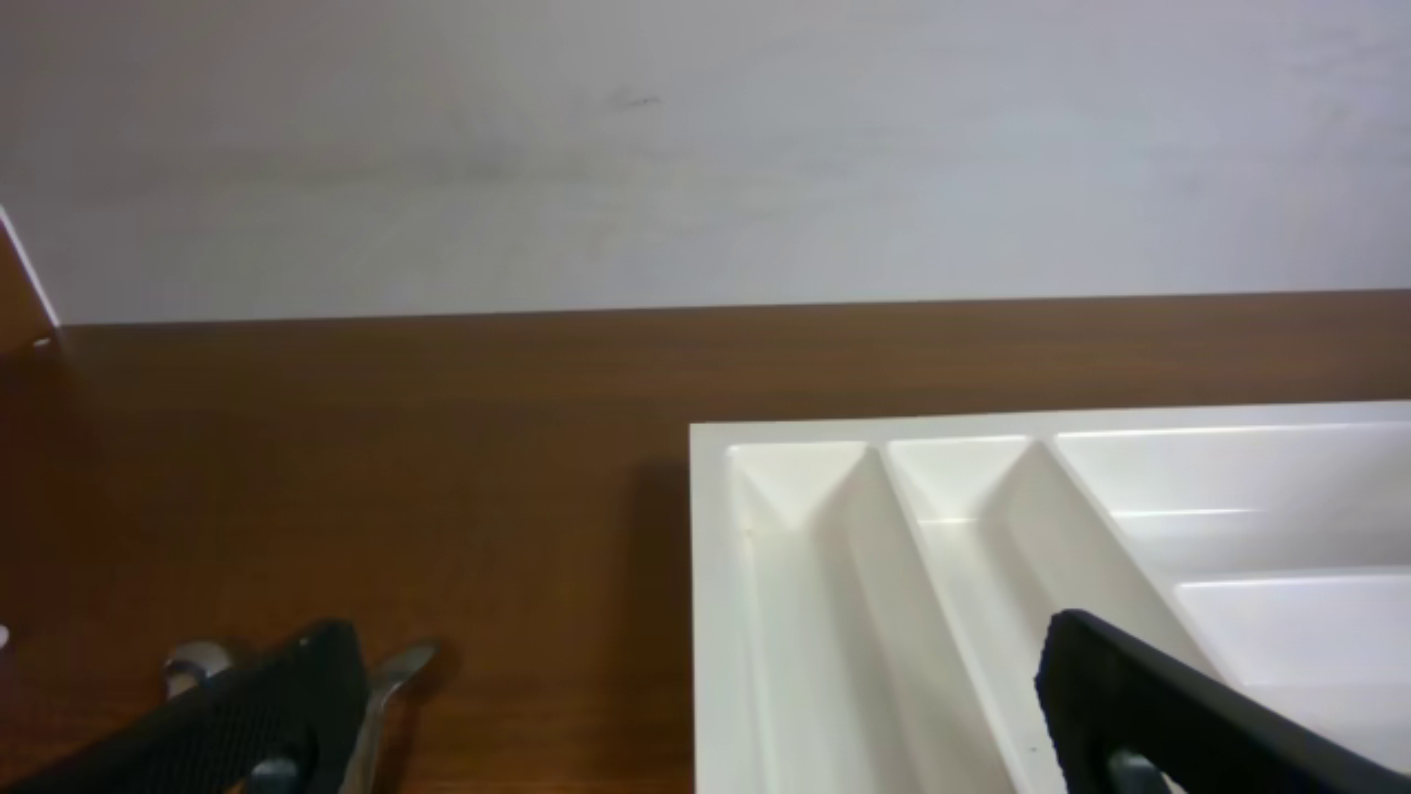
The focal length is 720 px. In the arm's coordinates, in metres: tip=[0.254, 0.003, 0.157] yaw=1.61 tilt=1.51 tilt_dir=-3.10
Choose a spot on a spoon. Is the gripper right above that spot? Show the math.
Spoon: pixel (404, 664)
Spot straight below the gripper: below the image
Error right in the image: about -0.126 m
Error up in the image: about 0.134 m
Image right, in the arm's axes = (cos(yaw), sin(yaw)) = (cos(1.61), sin(1.61)) = (-0.039, 0.999)
Image up, in the arm's axes = (-sin(yaw), cos(yaw)) = (-0.999, -0.039)
Move = error right * image right + error up * image up = -0.126 * (-0.039, 0.999) + 0.134 * (-0.999, -0.039) = (-0.129, -0.131) m
Target = tip + move = (0.254, 0.003) + (-0.129, -0.131) = (0.125, -0.128) m
Length of the move = sqrt((-0.129)^2 + (-0.131)^2) = 0.184 m
Lined up (within 0.02 m)? 0.184 >= 0.02, so no
